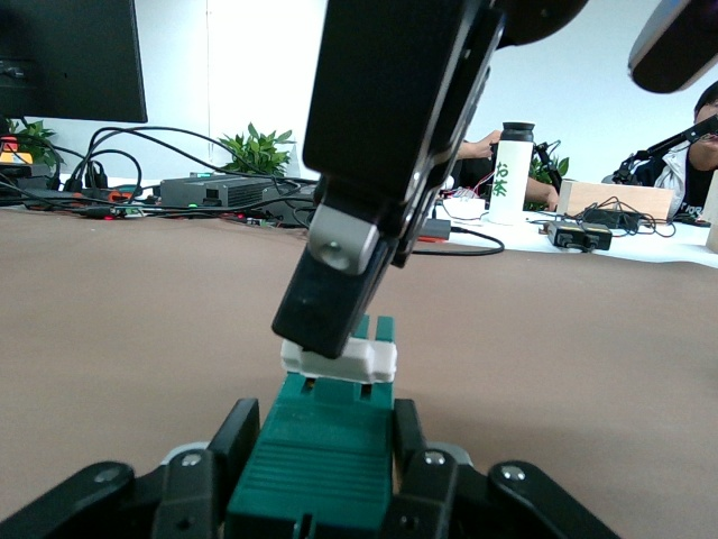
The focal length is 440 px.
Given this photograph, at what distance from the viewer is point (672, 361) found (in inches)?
11.48

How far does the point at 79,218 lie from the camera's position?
0.621 metres

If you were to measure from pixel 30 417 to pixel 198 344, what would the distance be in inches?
3.64

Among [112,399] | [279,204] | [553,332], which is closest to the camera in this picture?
[112,399]

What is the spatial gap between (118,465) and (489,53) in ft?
0.482

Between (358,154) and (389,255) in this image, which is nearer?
(358,154)

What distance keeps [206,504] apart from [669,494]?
17.6cm

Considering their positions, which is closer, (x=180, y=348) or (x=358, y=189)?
(x=358, y=189)

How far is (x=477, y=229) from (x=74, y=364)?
731mm

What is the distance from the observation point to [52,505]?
3.78 inches

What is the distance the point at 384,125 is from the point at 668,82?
13.5 centimetres

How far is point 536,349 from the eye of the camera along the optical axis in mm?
295

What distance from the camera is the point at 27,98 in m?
0.780

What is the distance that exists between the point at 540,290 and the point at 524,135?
58.1 cm

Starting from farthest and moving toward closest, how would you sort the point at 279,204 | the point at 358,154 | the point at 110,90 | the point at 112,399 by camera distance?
1. the point at 110,90
2. the point at 279,204
3. the point at 112,399
4. the point at 358,154

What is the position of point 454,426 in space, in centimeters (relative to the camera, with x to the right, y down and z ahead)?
(4.4, 7.1, 20.4)

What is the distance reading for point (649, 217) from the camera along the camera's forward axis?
102.7 cm

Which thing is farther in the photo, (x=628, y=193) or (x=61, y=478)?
(x=628, y=193)

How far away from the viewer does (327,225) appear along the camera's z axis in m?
0.117

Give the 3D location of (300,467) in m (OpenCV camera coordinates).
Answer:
(-0.018, 0.055, 0.124)

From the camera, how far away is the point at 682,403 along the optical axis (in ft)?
0.780

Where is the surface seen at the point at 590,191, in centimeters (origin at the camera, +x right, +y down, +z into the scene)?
(60.4, -21.9, 114.2)

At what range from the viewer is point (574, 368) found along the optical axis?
270 millimetres
